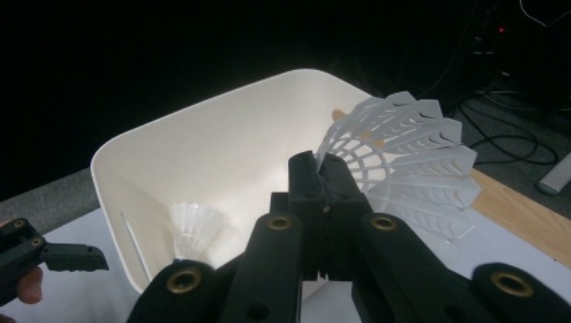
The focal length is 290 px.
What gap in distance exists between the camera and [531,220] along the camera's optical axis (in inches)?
14.98

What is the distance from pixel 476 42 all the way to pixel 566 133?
0.616m

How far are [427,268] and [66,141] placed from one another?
1370 millimetres

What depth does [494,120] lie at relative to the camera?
4.974ft

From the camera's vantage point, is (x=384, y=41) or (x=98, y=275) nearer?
(x=98, y=275)

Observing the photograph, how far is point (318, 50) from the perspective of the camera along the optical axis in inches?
58.87

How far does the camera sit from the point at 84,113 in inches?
42.81

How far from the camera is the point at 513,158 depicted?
4.303 ft

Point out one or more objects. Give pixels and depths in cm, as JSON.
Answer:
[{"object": "white bin", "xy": [222, 155], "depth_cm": 35.5}]

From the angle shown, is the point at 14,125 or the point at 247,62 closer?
the point at 14,125

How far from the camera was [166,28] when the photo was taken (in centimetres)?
106.9

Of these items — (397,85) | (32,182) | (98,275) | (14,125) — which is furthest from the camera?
(397,85)

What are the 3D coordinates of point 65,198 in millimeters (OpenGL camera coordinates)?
(-919, -156, -1215)

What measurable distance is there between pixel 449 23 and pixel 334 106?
1096mm

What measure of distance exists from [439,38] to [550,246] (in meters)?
1.100

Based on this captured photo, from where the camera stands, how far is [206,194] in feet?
1.215

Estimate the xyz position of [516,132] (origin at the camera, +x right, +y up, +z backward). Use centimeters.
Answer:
(114.4, 14.2, -143.6)

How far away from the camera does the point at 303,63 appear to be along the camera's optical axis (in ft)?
4.909
